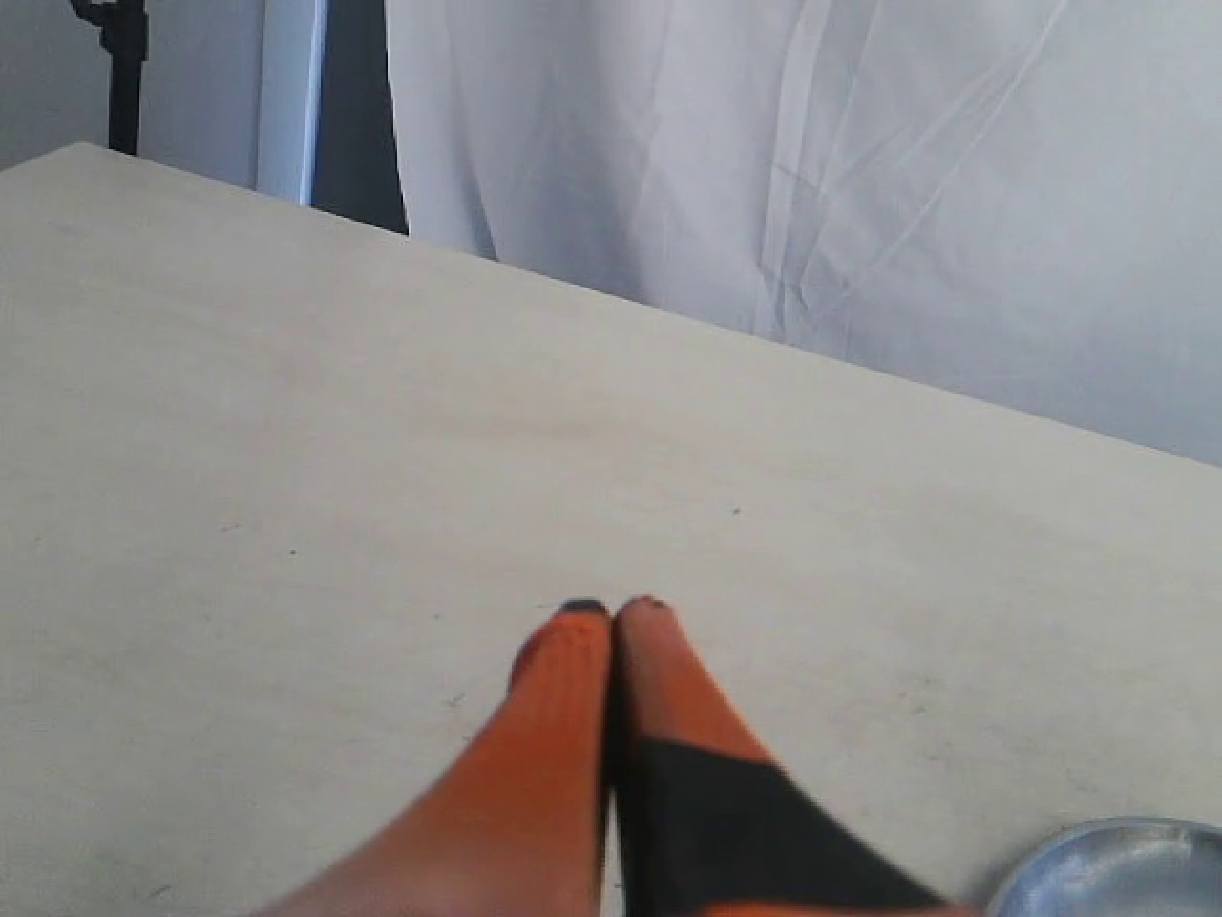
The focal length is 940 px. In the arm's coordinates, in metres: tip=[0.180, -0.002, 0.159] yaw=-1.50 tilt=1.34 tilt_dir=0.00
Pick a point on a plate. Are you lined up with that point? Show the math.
Plate: at (1117, 872)
Going straight down, the gripper lands: below the image
Offset right in the image ≈ 0.206 m
Offset up in the image ≈ 0.085 m
Image right, in the arm's axes = (cos(yaw), sin(yaw)) = (cos(-1.50), sin(-1.50)) = (0.071, -0.997)
Image up, in the arm's axes = (-sin(yaw), cos(yaw)) = (0.997, 0.071)
Move = offset right * image right + offset up * image up = 0.206 * (0.071, -0.997) + 0.085 * (0.997, 0.071) = (0.099, -0.199) m
Target = tip + move = (0.180, -0.002) + (0.099, -0.199) = (0.279, -0.201) m
Length of the move = sqrt(0.099^2 + (-0.199)^2) = 0.222 m
Lined up (within 0.02 m)? 0.222 >= 0.02, so no
